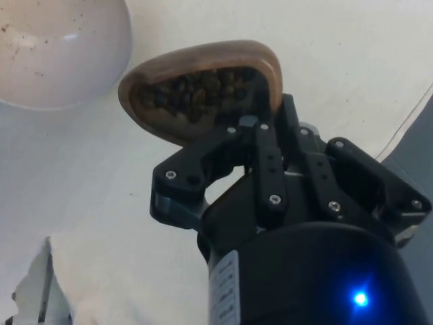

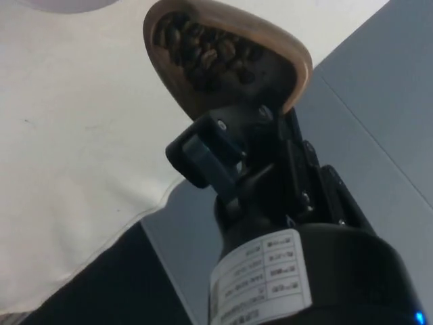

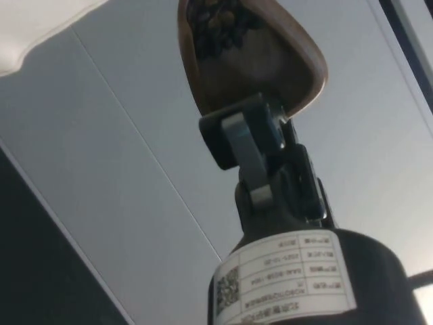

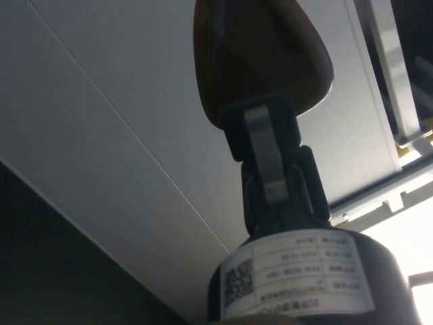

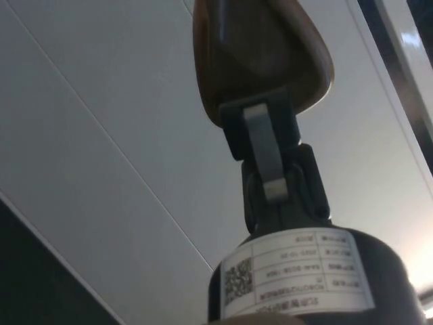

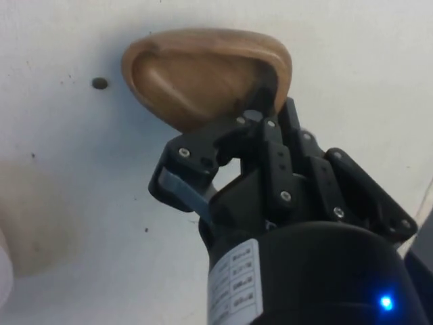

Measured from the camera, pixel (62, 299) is 380 millimetres away.
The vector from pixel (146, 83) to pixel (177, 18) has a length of 54 millimetres.
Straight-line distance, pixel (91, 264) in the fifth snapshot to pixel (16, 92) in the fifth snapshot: 652 millimetres.
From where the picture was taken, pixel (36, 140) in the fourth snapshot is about 1404 millimetres away.
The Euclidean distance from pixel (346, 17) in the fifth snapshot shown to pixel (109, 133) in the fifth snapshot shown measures 797 millimetres.
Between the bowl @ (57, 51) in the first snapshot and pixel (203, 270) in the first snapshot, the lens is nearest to the bowl @ (57, 51) in the first snapshot.
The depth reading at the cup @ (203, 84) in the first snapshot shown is 211 millimetres.
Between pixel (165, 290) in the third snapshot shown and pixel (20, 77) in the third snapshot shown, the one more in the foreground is pixel (20, 77) in the third snapshot shown.
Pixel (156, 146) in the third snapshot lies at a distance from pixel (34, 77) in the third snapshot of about 436 millimetres.
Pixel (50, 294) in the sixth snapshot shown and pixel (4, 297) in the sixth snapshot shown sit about 91 millimetres from each other.
